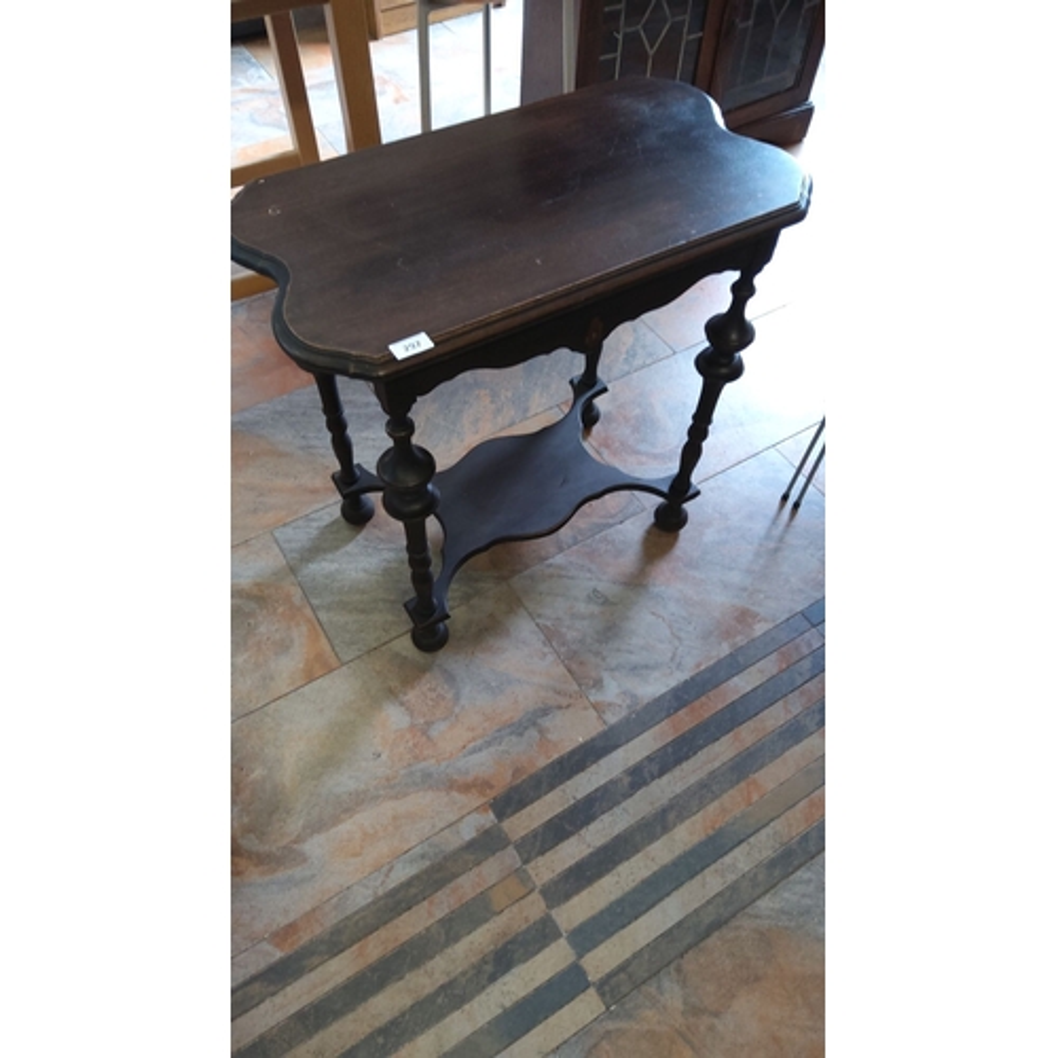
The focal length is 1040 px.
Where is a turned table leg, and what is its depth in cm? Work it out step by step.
Pixel: (714, 384)
Edges: (665, 530), (773, 240)
Span in the image = sqrt((773 - 665)**2 + (530 - 240)**2) = 309 px
Physical span ~ 57.0 cm
Depth = focal length * physical span / span in the image = 1040 * 57.0 / 309 = 191.8 cm
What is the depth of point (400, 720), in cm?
198.4
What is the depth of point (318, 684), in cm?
202.5
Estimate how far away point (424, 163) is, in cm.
170.3
